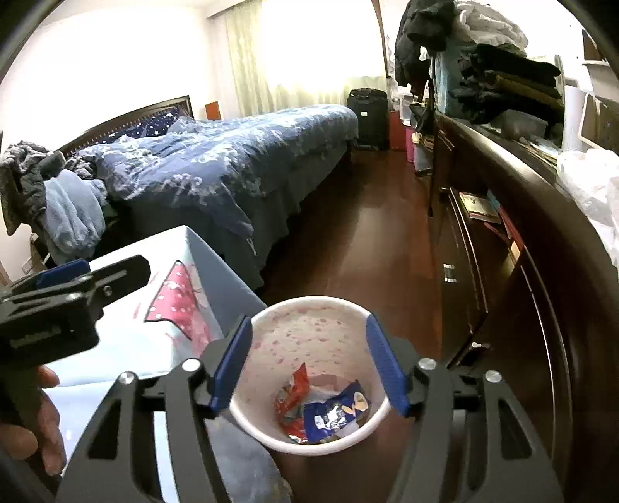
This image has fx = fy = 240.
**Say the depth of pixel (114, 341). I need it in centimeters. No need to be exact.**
~20 cm.

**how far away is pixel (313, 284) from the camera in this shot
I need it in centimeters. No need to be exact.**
~95 cm.

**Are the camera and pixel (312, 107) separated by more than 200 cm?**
No.

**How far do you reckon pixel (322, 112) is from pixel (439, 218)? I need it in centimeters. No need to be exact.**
~87 cm.

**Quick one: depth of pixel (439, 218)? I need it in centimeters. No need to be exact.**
~94 cm.

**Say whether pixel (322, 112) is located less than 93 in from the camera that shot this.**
Yes.

